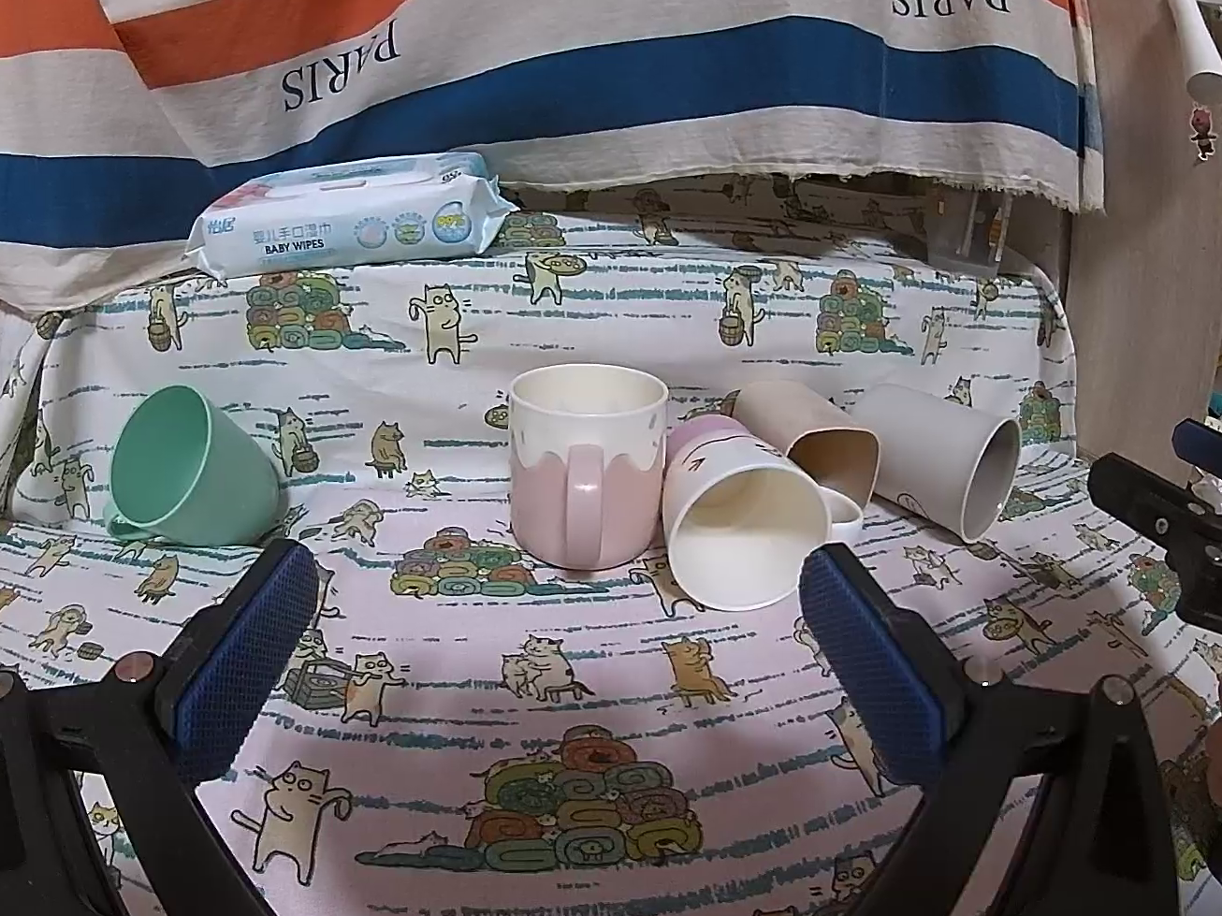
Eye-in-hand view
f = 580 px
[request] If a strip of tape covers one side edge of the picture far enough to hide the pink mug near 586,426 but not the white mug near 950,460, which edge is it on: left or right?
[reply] left
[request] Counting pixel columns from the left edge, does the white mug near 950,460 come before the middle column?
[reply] no
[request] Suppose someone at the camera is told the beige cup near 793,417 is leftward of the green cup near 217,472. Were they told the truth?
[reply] no
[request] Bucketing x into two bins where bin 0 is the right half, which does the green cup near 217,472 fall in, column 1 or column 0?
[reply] column 1
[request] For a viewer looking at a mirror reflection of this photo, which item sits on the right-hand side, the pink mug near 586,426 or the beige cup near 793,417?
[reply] the pink mug
